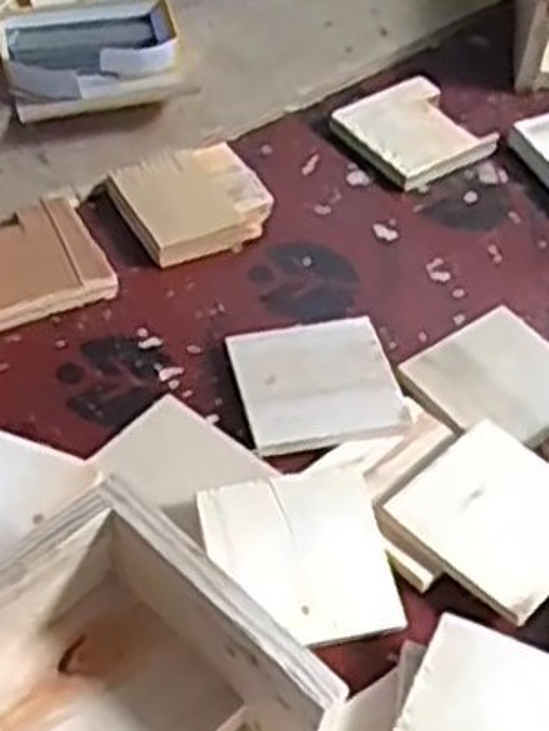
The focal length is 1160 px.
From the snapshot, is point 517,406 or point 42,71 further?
point 42,71

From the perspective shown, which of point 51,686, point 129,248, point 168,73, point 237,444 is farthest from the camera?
point 168,73

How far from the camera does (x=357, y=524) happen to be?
1.974 ft

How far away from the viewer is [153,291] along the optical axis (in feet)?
2.35

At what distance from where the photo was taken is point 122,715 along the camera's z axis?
50.3 cm

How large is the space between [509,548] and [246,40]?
17.77 inches

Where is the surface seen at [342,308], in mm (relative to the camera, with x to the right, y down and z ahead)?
(42, -35, 719)

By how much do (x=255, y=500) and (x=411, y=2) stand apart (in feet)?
1.69

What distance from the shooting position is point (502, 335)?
701 mm

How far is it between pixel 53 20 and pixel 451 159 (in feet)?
0.99

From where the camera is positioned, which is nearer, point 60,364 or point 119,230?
point 60,364

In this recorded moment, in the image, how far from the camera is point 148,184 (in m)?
0.76

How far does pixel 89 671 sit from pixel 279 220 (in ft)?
1.16

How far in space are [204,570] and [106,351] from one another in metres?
0.22

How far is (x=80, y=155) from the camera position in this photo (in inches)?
30.44

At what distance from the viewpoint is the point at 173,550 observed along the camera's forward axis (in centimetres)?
49.7

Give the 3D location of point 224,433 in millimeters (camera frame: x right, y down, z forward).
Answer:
(-28, 38, 641)

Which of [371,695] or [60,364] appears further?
[60,364]

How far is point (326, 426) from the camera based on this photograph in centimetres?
64.3

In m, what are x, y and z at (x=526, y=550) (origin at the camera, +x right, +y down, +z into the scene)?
(0.129, 0.095, 0.600)

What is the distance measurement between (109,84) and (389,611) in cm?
42.9

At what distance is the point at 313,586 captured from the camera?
1.880 ft

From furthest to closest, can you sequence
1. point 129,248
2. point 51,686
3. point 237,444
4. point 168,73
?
point 168,73 > point 129,248 > point 237,444 > point 51,686
